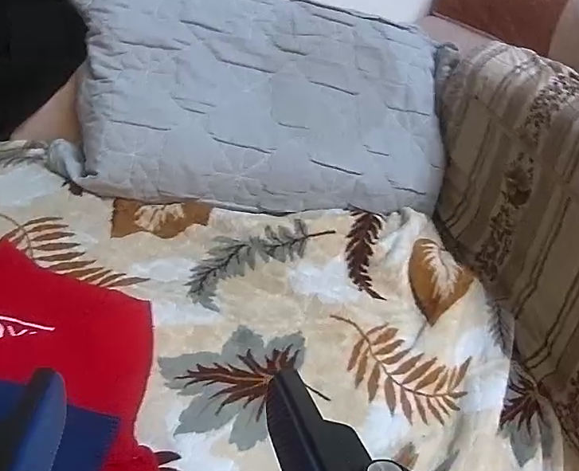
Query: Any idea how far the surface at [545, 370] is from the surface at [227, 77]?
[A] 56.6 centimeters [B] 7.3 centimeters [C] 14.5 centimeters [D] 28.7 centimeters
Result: A
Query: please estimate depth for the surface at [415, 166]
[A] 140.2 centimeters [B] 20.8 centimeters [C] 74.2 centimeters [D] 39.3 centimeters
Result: C
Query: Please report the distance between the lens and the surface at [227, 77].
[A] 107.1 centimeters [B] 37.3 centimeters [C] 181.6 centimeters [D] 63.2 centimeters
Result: D
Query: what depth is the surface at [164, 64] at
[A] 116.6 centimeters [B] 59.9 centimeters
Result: B
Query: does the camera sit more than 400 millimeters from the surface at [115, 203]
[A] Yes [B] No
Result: A
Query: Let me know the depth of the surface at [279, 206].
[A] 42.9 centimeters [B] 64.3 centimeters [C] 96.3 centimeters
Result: B
